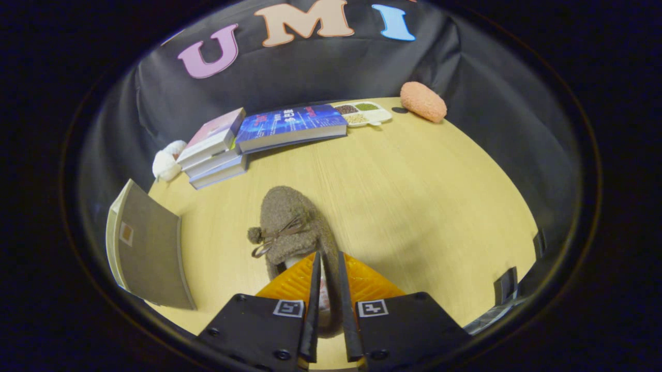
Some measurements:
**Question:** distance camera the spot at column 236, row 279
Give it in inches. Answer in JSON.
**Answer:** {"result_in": 8.3}

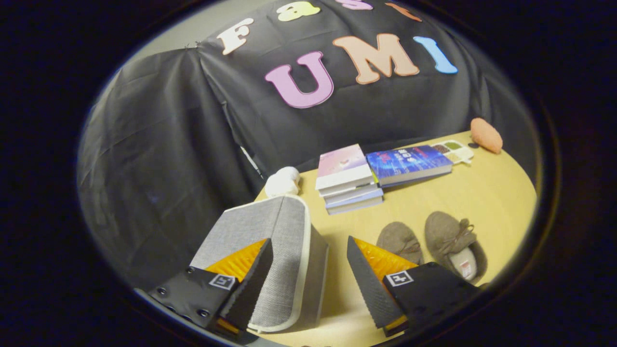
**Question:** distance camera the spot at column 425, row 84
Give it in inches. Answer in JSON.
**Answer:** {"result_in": 18.6}

